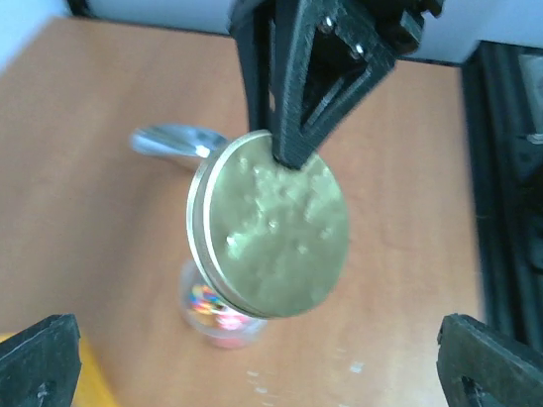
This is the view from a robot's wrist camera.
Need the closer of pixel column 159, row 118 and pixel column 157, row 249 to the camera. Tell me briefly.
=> Pixel column 157, row 249 sits closer.
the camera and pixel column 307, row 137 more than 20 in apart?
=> No.
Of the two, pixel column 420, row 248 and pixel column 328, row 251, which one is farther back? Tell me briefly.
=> Pixel column 420, row 248 is deeper.
